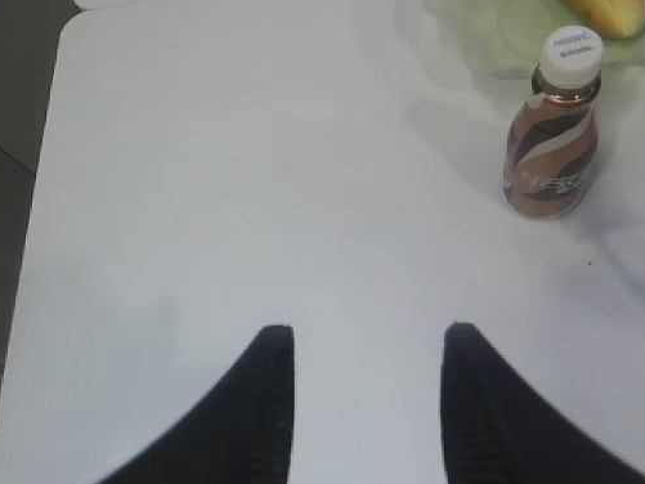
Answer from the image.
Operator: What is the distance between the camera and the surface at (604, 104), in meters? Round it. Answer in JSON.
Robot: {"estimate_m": 0.49}
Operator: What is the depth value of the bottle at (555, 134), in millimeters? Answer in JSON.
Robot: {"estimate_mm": 368}
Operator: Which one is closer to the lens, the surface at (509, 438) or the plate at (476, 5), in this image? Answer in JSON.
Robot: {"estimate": "surface at (509, 438)"}
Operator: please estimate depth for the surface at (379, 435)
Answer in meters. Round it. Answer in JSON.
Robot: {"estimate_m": 0.43}
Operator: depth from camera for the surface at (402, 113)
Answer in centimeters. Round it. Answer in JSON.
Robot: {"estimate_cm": 52}
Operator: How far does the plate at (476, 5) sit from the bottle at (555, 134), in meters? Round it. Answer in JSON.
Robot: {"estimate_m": 0.22}
